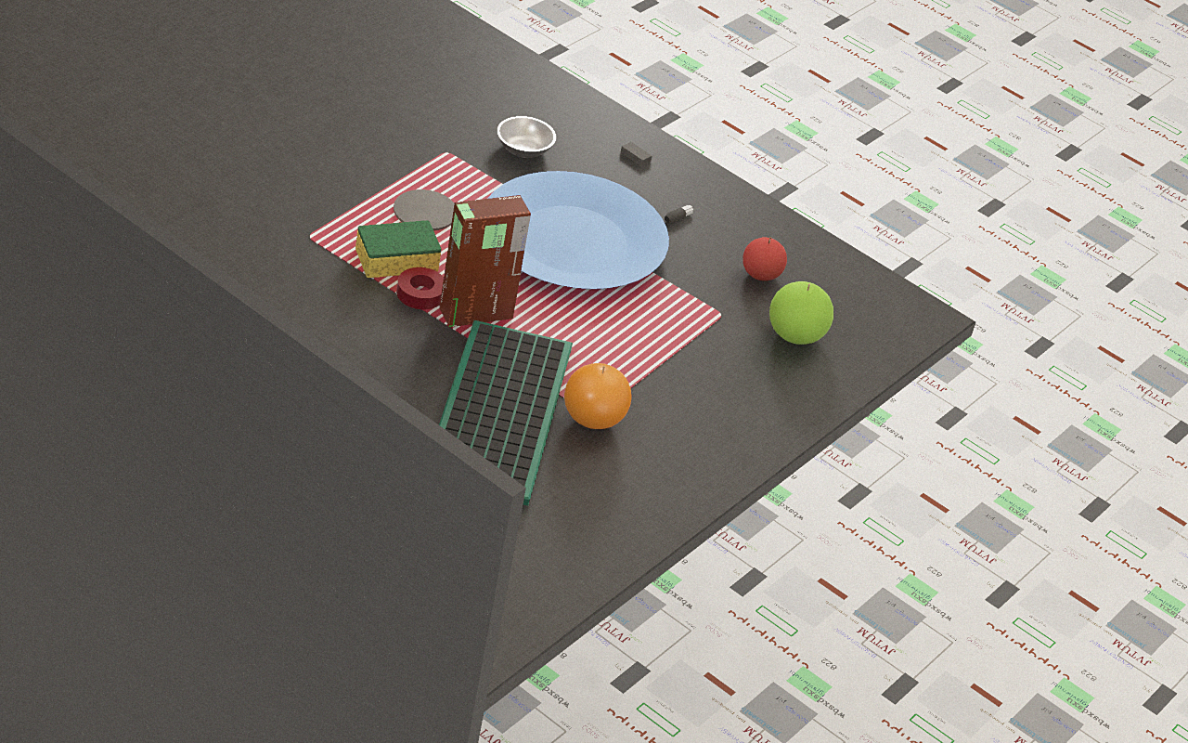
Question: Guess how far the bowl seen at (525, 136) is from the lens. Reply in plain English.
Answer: About 332 centimeters.

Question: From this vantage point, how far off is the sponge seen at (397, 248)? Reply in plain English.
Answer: Somewhere near 303 centimeters.

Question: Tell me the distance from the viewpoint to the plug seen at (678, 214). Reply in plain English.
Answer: The depth is 323 centimeters.

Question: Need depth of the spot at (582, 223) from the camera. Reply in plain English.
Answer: That's 319 centimeters.

